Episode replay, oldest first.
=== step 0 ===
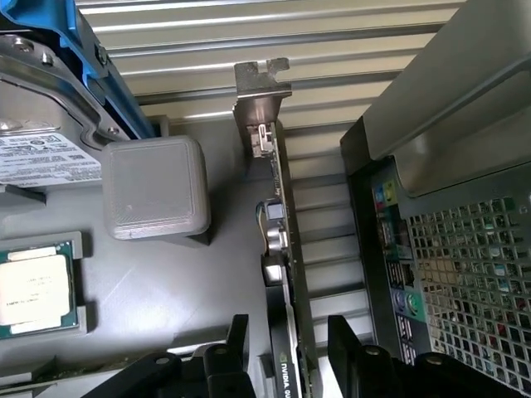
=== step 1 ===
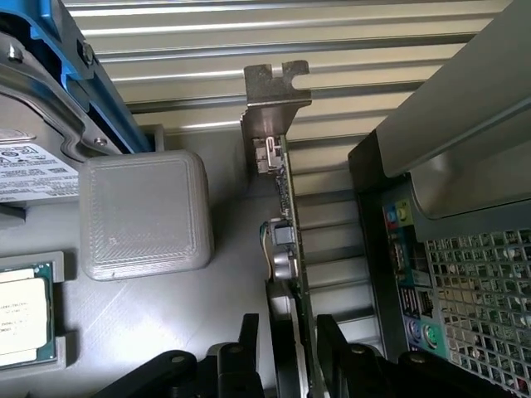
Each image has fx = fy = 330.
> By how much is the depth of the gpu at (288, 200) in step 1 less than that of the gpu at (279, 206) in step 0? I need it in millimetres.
21 mm.
